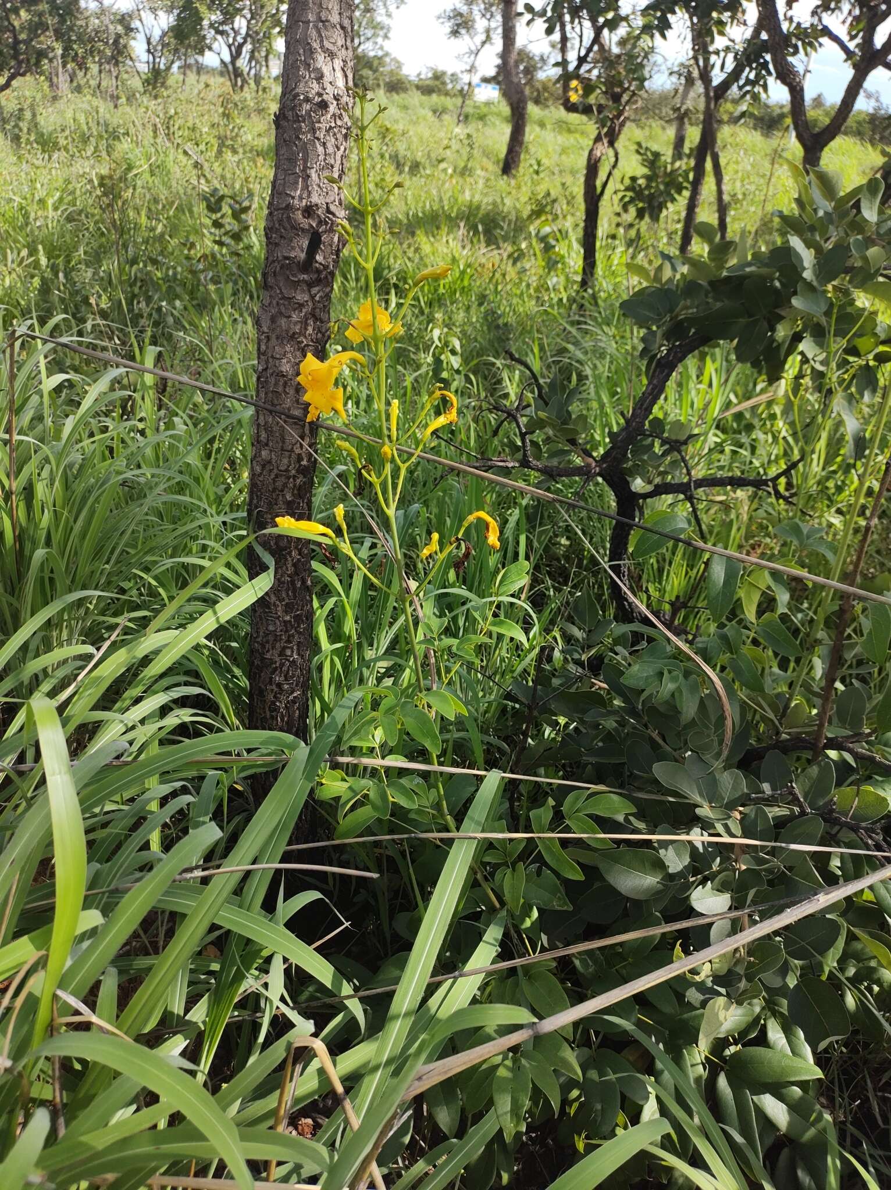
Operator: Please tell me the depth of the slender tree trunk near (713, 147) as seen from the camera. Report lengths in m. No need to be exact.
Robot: 4.8
